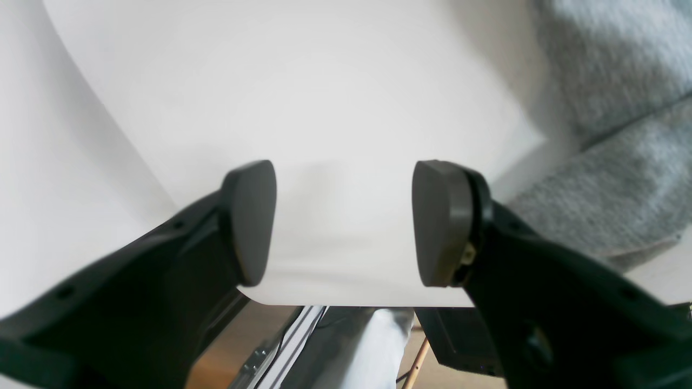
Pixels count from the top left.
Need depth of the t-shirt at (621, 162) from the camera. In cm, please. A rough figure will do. 14cm.
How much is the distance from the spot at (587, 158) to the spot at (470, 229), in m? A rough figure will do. 0.11m.
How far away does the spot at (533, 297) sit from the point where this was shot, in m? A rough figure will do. 0.07m.
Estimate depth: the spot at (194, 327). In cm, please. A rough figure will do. 7cm.
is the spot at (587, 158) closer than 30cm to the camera Yes.
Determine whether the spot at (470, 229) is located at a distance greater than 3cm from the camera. Yes.
